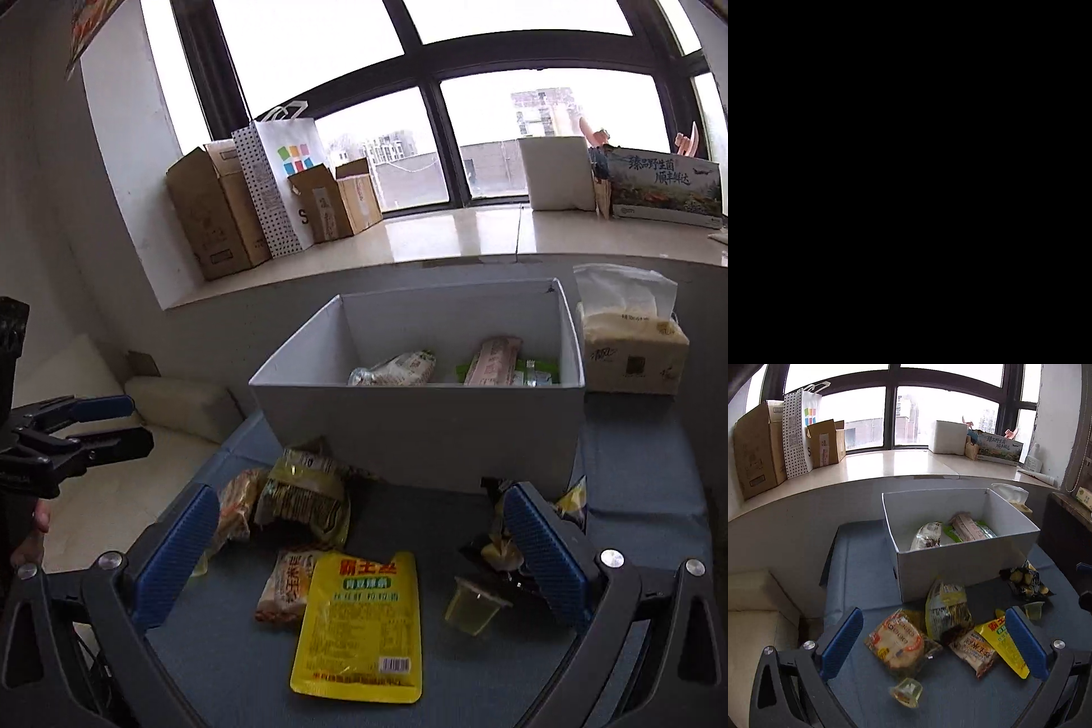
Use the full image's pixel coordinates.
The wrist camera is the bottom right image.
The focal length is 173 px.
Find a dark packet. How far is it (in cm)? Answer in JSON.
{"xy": [1025, 579], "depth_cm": 31.5}
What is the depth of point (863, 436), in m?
0.716
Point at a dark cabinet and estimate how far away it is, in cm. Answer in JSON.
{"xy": [1079, 531], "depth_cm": 93.6}
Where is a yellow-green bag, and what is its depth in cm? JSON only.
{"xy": [948, 610], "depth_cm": 23.0}
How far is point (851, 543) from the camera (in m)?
0.404
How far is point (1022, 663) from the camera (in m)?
0.218
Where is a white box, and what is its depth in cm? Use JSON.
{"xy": [938, 568], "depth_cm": 26.5}
